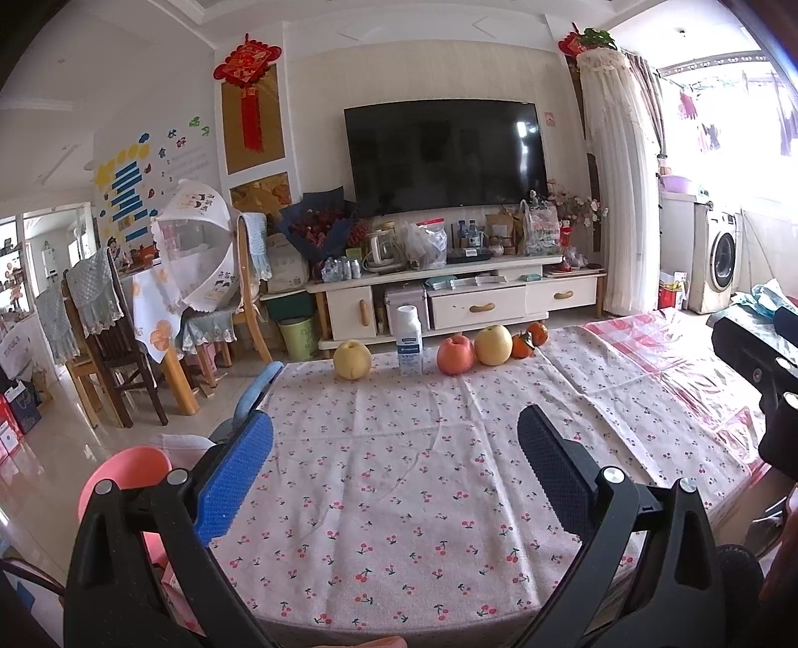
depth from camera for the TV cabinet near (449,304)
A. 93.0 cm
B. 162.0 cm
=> B
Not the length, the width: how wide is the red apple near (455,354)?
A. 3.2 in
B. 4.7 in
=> A
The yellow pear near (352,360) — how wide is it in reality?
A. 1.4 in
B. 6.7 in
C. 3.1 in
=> C
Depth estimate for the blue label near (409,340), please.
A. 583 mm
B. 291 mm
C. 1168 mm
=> A
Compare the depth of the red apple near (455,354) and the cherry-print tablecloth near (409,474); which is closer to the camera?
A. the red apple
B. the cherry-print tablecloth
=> B
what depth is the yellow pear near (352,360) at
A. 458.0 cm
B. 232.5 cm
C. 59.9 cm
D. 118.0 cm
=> C
